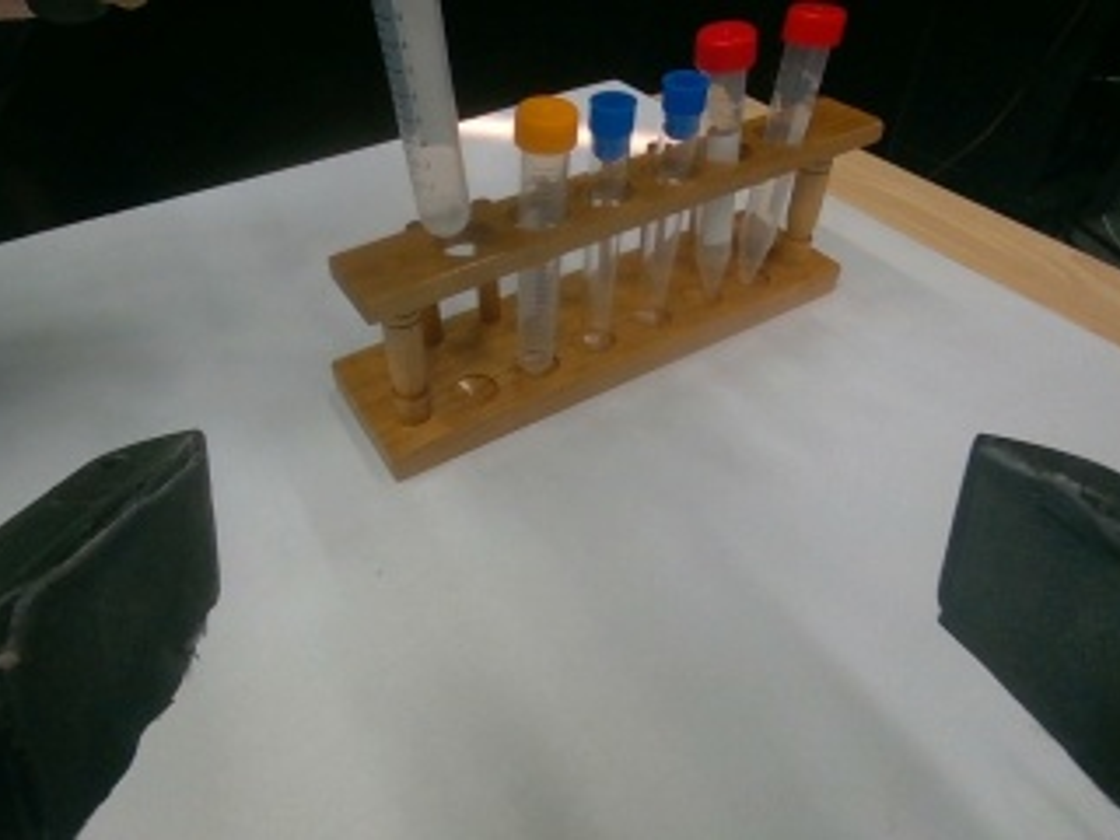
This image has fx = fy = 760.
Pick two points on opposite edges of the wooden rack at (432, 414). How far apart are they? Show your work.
Real span ≈ 23.5 cm
Edges: (336, 379), (823, 193)
Span in the image = √((823 - 336)² + (379 - 193)²) = 521 px
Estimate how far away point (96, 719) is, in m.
0.065
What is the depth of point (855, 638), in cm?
24.4
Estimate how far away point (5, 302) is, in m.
0.406
